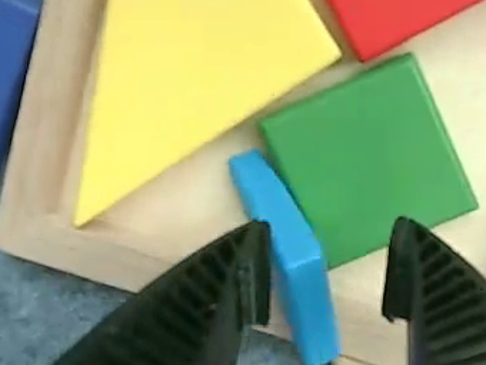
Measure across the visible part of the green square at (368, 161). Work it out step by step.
Actual size ≈ 3.4 cm
Endpoints: (293, 195), (445, 128)
Size in the image = √((445 − 293)² + (195 − 128)²) = 166 px
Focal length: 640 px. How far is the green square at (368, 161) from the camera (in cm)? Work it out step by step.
Distance = focal length × actual size / size in the image = 640 × 3.4 / 166 = 13.1 cm
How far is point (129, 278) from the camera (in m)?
0.140
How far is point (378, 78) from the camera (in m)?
0.129
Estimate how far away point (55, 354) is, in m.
0.155
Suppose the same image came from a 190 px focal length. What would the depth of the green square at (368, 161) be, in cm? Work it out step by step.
Distance = focal length × actual size / size in the image = 190 × 3.4 / 166 = 3.9 cm
